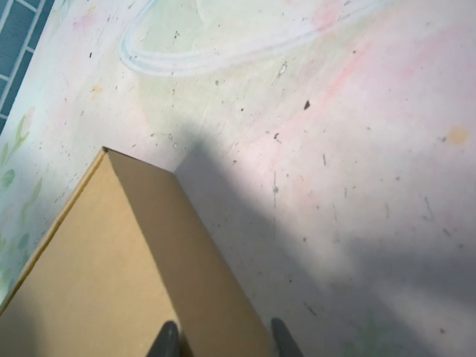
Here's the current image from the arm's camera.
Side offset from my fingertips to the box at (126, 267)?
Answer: left 37 mm
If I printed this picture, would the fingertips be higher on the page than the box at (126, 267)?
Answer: no
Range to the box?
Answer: about 121 mm
